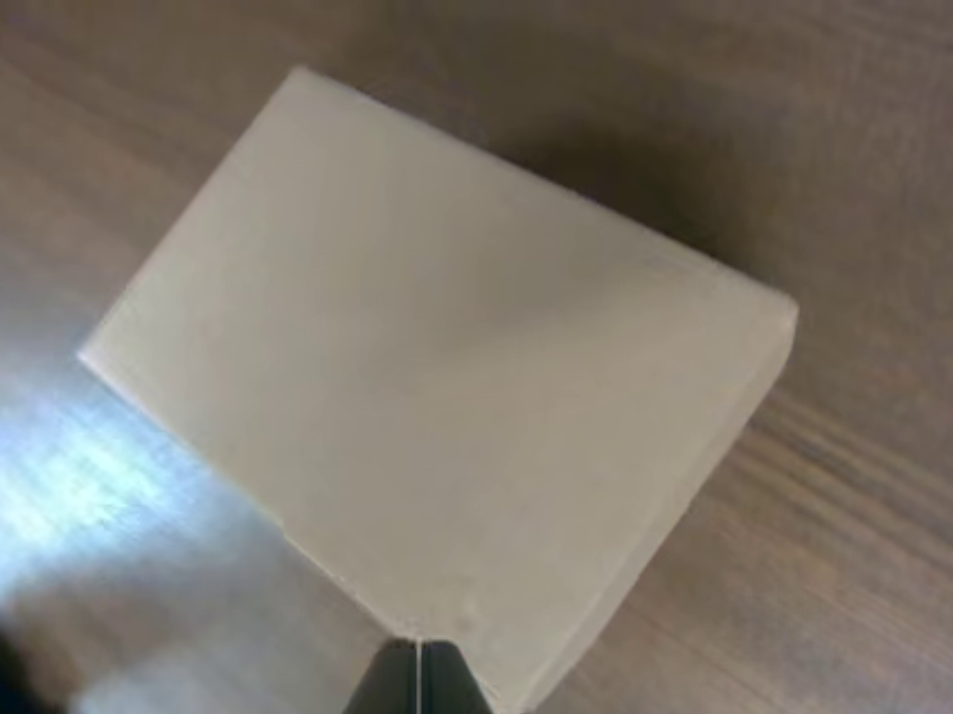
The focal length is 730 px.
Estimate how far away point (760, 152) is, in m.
0.30
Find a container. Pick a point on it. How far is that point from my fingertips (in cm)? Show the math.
Where the fingertips would meet: pixel (420, 671), depth ≈ 9.5 cm
Container: pixel (429, 384), depth ≈ 23.3 cm
Ahead = object depth − fingertip depth = 23.3 − 9.5 = 13.8 cm
Right of the fingertips ≈ 0.3 cm
Down from the fingertips ≈ -4.1 cm
Total distance = √(ahead² + right² + down²) = √(13.8² + 0.3² + (-4.1)²) = 14.4 cm
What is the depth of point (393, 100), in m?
0.38
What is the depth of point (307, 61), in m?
0.40
